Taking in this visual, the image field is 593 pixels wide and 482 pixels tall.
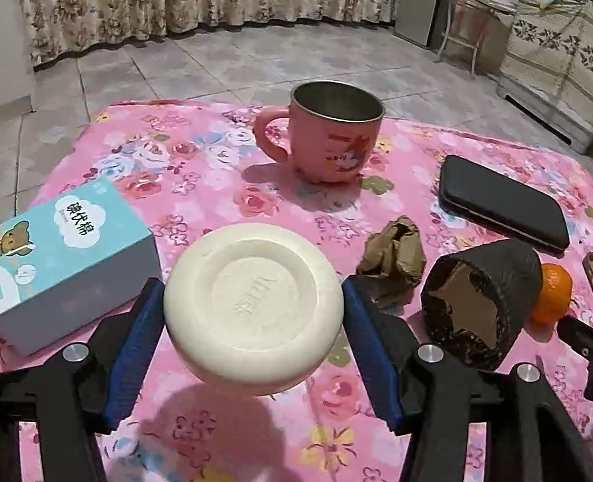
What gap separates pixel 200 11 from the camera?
1.843m

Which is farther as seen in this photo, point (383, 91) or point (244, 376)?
point (383, 91)

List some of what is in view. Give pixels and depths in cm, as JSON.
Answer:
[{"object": "blue tissue box", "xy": [67, 256], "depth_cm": 16.4}, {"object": "pink flowered tablecloth", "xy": [252, 464], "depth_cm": 15.4}, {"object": "crumpled brown paper ball", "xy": [393, 259], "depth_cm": 21.8}, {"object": "dark ribbed paper cup", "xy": [477, 308], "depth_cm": 17.9}, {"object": "pink mug", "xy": [333, 135], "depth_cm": 25.8}, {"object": "round cream soap bar", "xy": [255, 308], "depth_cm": 10.5}]

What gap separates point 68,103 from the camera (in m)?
1.227

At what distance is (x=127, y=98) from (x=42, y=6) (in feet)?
2.864

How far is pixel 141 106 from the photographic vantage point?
0.363 metres

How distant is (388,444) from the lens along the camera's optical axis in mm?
168

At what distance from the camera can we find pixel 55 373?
0.061m

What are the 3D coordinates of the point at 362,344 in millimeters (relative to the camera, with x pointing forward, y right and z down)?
(97, 19, 30)

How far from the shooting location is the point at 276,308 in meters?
0.106

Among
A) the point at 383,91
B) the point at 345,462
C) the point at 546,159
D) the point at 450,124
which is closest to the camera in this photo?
the point at 345,462

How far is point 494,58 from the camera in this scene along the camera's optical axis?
207.9 cm

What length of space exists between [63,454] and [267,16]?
2594 mm

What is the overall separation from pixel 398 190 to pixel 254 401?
220 millimetres

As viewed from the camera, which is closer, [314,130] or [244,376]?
[244,376]

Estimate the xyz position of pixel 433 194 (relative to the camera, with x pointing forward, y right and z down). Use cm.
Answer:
(31.6, 12.9, -4.0)

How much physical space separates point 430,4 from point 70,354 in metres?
2.934

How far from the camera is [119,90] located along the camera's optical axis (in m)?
1.329
